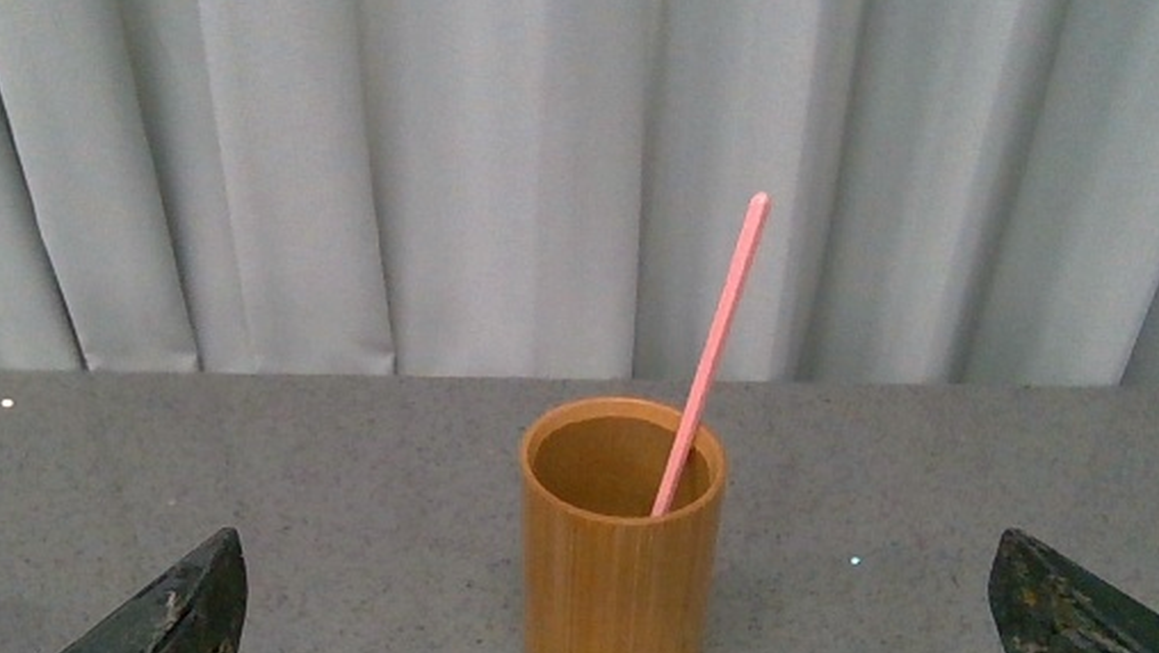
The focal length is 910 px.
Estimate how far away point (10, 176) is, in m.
0.582
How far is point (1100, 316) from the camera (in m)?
0.624
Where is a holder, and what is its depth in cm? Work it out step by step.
Location: (621, 567)
Edge pixels: (525, 569), (710, 569)
Apparent size = 710 - 525 = 185 px
True size: about 7.5 cm
Distance = focal length * true size / apparent size = 910 * 7.5 / 185 = 36.9 cm
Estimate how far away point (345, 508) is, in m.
0.531
